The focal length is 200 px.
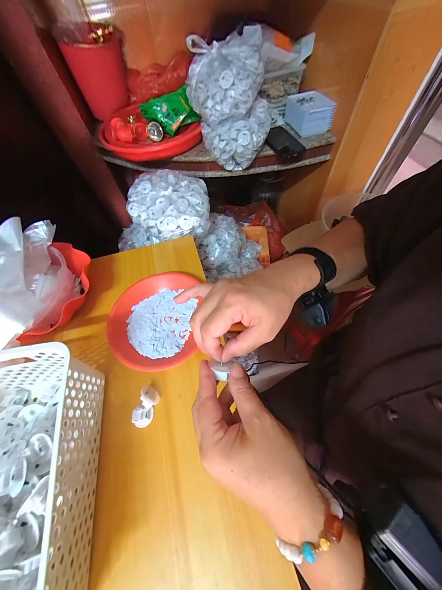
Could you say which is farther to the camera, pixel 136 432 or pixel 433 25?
pixel 433 25

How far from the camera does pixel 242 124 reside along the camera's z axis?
0.540 m

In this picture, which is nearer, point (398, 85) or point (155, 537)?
point (155, 537)

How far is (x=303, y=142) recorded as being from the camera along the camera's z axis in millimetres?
647

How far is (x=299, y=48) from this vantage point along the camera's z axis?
1.963ft

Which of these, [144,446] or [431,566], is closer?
[431,566]

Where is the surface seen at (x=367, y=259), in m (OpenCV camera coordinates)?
(0.209, -0.050, 0.290)

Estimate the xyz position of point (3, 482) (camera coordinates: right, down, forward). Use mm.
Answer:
(-228, 196, 213)

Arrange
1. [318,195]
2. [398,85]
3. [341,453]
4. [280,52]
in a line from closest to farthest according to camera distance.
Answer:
[341,453]
[398,85]
[280,52]
[318,195]

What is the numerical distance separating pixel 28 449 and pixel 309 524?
30.2 cm

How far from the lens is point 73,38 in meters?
0.606

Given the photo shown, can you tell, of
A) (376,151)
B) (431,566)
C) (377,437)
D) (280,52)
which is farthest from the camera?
(376,151)

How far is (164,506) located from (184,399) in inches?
4.94

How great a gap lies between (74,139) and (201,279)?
0.752m

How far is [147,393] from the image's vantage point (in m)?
0.318

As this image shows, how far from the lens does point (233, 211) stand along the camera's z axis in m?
1.047

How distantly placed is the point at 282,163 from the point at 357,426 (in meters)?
0.701

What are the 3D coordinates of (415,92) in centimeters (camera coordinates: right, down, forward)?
(51.0, -53.0, 53.4)

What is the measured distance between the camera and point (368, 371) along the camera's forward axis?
8.02 inches

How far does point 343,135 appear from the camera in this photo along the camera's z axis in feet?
1.987

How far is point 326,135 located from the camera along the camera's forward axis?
61.5 centimetres

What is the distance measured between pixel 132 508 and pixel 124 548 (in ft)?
0.113

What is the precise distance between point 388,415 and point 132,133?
831 millimetres
